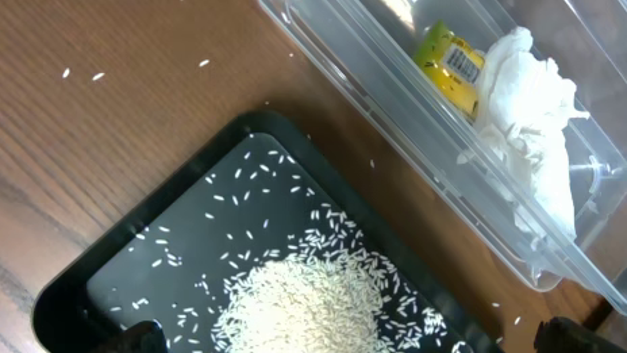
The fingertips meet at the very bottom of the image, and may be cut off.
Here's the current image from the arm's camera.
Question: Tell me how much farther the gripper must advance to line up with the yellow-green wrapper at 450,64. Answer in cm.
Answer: roughly 24.5cm

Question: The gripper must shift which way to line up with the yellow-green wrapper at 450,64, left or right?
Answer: right

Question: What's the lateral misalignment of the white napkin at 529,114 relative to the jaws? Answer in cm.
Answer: 12.5cm to the right

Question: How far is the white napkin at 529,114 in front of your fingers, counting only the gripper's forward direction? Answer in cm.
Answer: roughly 22.5cm

